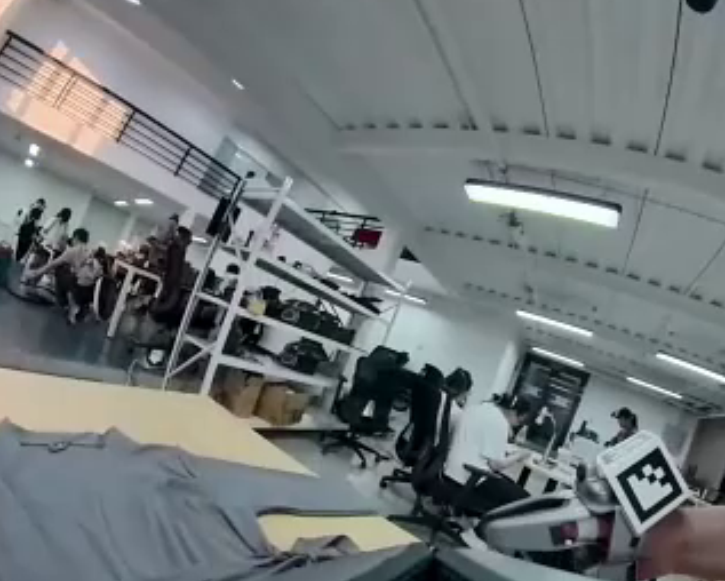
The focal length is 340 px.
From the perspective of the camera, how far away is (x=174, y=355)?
263.9 cm

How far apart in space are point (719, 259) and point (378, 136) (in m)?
3.101

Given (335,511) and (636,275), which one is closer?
(335,511)

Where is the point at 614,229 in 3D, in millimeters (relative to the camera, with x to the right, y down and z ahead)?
(2180, -656, 2643)

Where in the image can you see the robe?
(44, 531)

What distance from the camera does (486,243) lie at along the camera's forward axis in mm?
4192

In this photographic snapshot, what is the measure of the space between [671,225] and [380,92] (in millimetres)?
2470

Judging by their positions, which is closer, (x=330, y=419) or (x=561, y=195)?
(x=561, y=195)

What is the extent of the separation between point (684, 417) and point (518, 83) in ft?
17.028

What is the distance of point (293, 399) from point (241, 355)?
0.590 meters

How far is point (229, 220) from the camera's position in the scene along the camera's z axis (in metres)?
2.847

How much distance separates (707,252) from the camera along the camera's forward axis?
207.2 centimetres

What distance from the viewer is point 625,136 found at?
1.779 metres

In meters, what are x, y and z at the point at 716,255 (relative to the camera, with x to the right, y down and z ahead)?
(2.836, -0.495, 2.017)

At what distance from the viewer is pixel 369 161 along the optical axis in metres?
3.680

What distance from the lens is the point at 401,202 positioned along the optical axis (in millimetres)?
4289

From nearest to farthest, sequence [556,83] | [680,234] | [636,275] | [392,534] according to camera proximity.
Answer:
[392,534] < [556,83] < [680,234] < [636,275]

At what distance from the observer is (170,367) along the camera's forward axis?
8.576 feet
